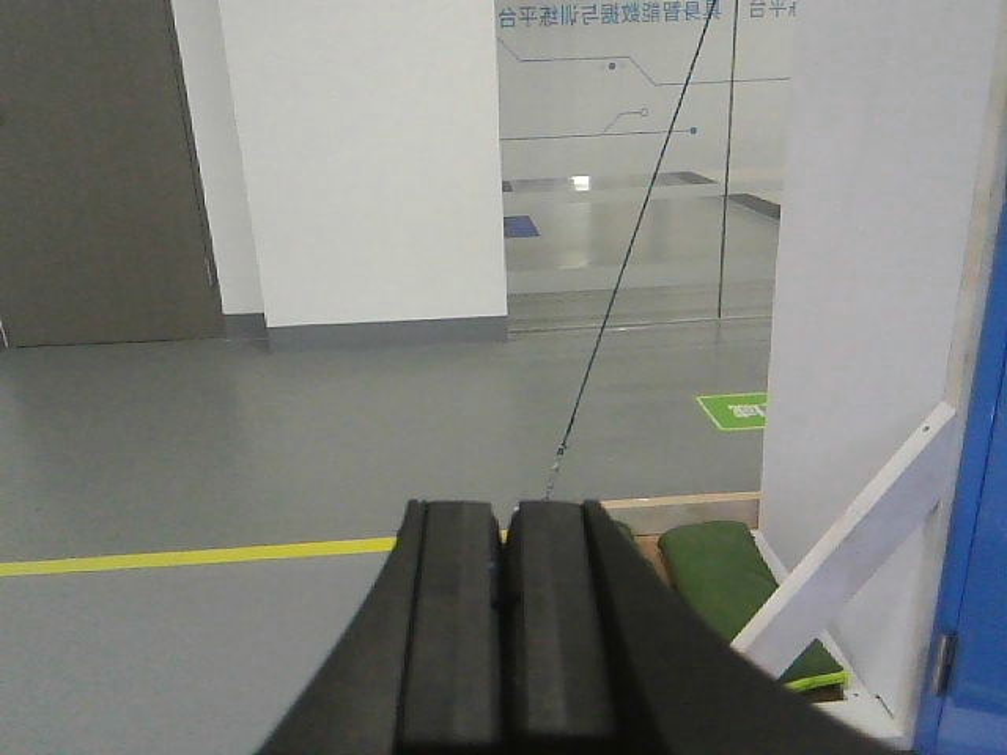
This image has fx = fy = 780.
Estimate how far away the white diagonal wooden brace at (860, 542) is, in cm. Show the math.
Actual size: about 8.4 cm
Opposite edges: (836, 521), (883, 562)
Size in the image = sqrt((883 - 836)^2 + (562 - 521)^2) = 62 px
Distance = focal length * actual size / size in the image = 780 * 8.4 / 62 = 105.7 cm
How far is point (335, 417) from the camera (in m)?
2.53
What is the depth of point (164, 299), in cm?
333.4
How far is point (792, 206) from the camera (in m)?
1.46
